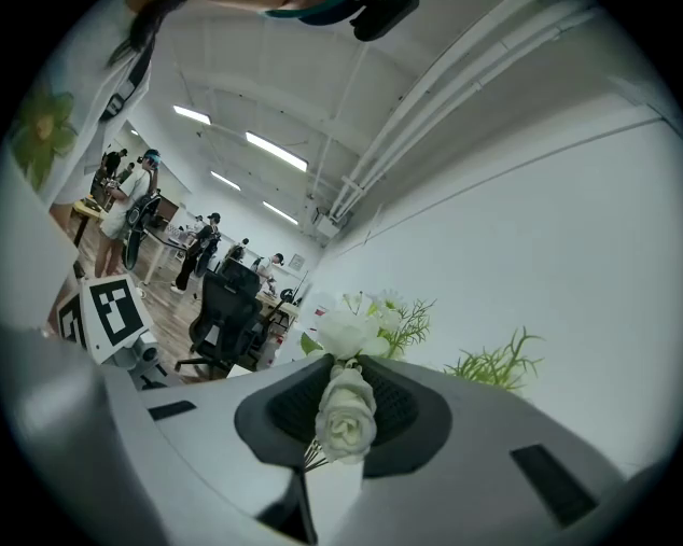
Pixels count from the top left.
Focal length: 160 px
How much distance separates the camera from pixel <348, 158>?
291.0cm
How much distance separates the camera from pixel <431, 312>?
68.3cm
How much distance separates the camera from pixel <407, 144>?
128.6cm
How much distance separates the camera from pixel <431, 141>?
180.2cm
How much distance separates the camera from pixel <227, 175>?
490.4cm
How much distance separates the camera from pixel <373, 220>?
246.9cm
